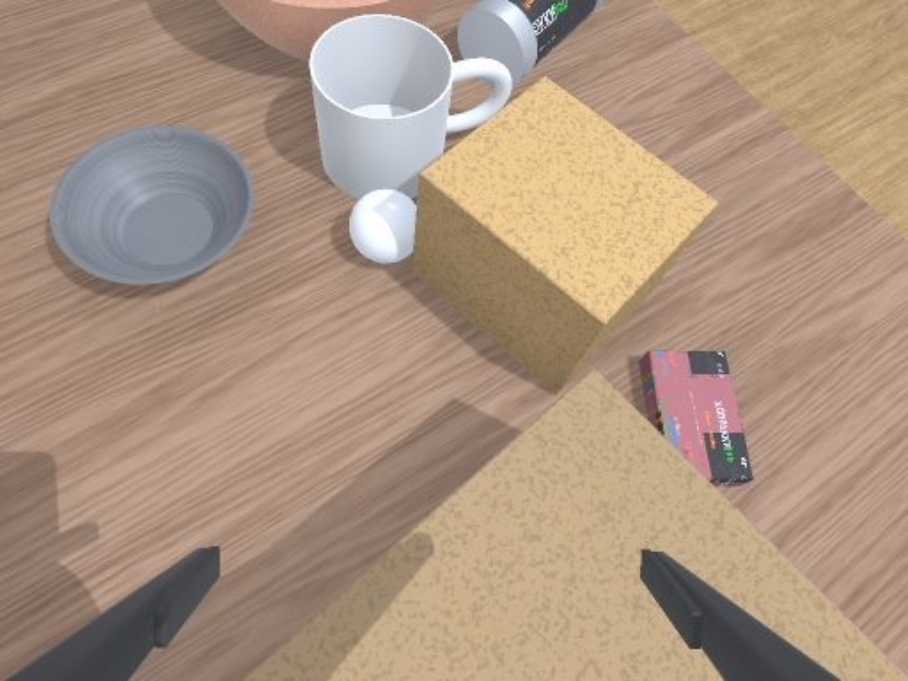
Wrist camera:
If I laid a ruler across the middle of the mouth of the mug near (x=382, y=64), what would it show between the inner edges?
7.2 centimeters

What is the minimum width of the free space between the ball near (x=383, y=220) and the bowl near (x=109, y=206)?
5.0 centimeters

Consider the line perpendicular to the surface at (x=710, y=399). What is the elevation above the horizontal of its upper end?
90°

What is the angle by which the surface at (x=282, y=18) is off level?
77°

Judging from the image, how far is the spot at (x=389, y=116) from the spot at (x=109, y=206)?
17.0 centimeters

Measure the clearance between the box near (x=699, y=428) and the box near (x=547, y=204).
2.0 centimeters

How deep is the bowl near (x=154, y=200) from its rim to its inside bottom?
2.6 centimeters

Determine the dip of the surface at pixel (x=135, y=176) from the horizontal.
44°

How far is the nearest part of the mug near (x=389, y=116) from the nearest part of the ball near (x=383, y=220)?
1.0 centimeters

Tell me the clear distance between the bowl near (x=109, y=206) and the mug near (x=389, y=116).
4.4 centimeters

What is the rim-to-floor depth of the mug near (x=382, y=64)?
6.4 centimeters

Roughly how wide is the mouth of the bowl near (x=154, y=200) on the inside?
9.5 centimeters

